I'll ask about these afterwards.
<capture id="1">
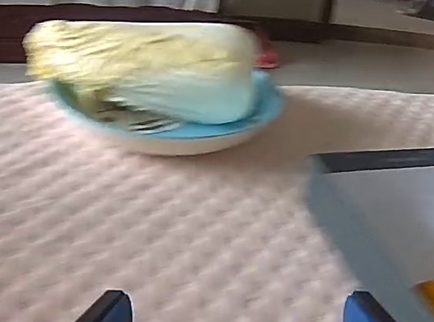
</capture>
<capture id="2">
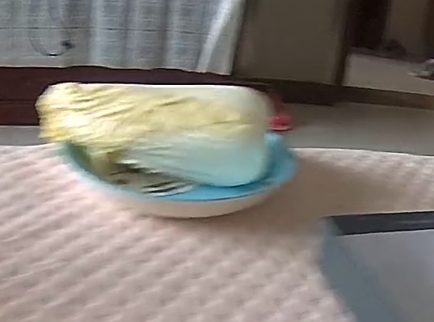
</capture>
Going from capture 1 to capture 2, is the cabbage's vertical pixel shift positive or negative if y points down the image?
positive
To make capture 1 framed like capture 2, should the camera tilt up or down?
up
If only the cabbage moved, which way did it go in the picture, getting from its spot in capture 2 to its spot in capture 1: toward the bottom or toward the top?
toward the top
